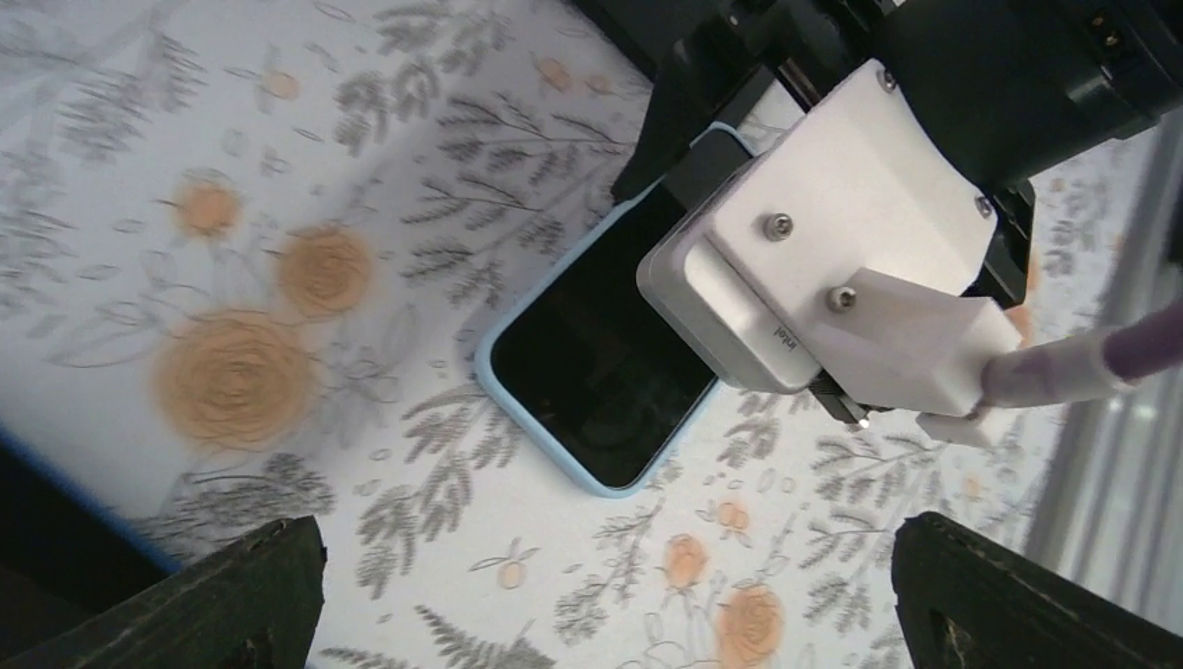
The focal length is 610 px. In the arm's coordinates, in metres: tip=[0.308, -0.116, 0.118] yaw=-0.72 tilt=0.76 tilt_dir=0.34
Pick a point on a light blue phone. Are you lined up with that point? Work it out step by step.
Light blue phone: pixel (593, 375)
Where the gripper would land if it went straight down: (461, 507)
Gap right in the image ~ 0.044 m
Gap up in the image ~ 0.044 m
Image right, in the arm's axes = (cos(yaw), sin(yaw)) = (cos(-0.72), sin(-0.72)) = (0.752, -0.659)
Image up, in the arm's axes = (-sin(yaw), cos(yaw)) = (0.659, 0.752)
Move = gap right * image right + gap up * image up = 0.044 * (0.752, -0.659) + 0.044 * (0.659, 0.752) = (0.062, 0.004) m
Target = tip + move = (0.308, -0.116) + (0.062, 0.004) = (0.370, -0.112) m
Distance to move = sqrt(0.062**2 + 0.004**2) = 0.062 m
Lined up (within 0.02 m)? 0.062 >= 0.02, so no
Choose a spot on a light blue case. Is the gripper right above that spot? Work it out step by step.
Light blue case: pixel (540, 435)
Where the gripper would land if it went straight down: (461, 507)
Gap right in the image ~ 0.025 m
Gap up in the image ~ 0.023 m
Image right, in the arm's axes = (cos(yaw), sin(yaw)) = (cos(-0.72), sin(-0.72)) = (0.752, -0.659)
Image up, in the arm's axes = (-sin(yaw), cos(yaw)) = (0.659, 0.752)
Move = gap right * image right + gap up * image up = 0.025 * (0.752, -0.659) + 0.023 * (0.659, 0.752) = (0.034, 0.001) m
Target = tip + move = (0.308, -0.116) + (0.034, 0.001) = (0.342, -0.115) m
Distance to move = sqrt(0.034**2 + 0.001**2) = 0.034 m
Lined up (within 0.02 m)? 0.034 >= 0.02, so no
